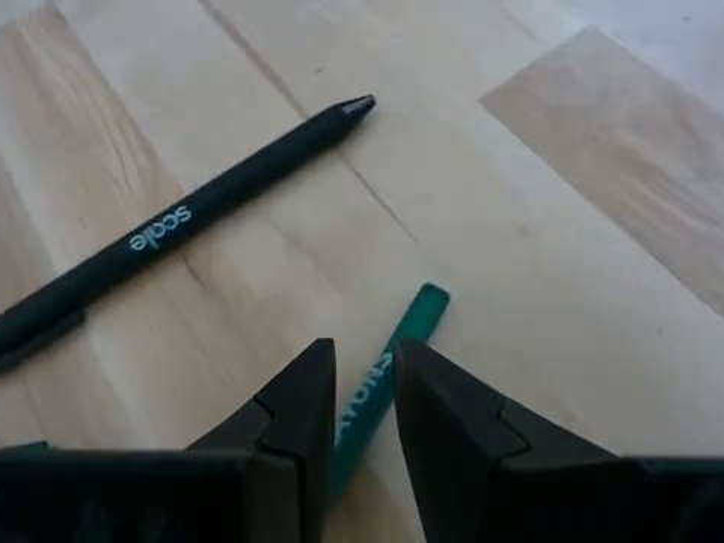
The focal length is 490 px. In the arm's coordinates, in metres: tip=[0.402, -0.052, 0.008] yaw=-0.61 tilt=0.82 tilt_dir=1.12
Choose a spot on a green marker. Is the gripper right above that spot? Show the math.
Green marker: pixel (367, 408)
Going straight down, the gripper lands at: (370, 372)
Gap right in the picture ≈ -0.001 m
Gap up in the picture ≈ -0.009 m
Picture right, in the arm's axes = (cos(yaw), sin(yaw)) = (cos(-0.61), sin(-0.61)) = (0.820, -0.573)
Picture up, in the arm's axes = (-sin(yaw), cos(yaw)) = (0.573, 0.820)
Move = gap right × picture right + gap up × picture up = -0.001 × (0.820, -0.573) + (-0.009) × (0.573, 0.820) = (-0.006, -0.007) m
New position = tip + move = (0.402, -0.052) + (-0.006, -0.007) = (0.396, -0.059) m
Distance to move = √((-0.006)² + (-0.007)²) = 0.009 m
Lined up (within 0.02 m)? 0.009 < 0.02, so yes
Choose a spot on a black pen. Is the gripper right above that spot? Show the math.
Black pen: pixel (38, 322)
Going straight down, the gripper lands at: (370, 372)
Gap right in the picture ≈ -0.089 m
Gap up in the picture ≈ 0.016 m
Picture right, in the arm's axes = (cos(yaw), sin(yaw)) = (cos(-0.61), sin(-0.61)) = (0.820, -0.573)
Picture up, in the arm's axes = (-sin(yaw), cos(yaw)) = (0.573, 0.820)
Move = gap right × picture right + gap up × picture up = -0.089 × (0.820, -0.573) + 0.016 × (0.573, 0.820) = (-0.064, 0.064) m
New position = tip + move = (0.402, -0.052) + (-0.064, 0.064) = (0.338, 0.012) m
Distance to move = √((-0.064)² + 0.064²) = 0.091 m
Lined up (within 0.02 m)? 0.091 ≥ 0.02, so no
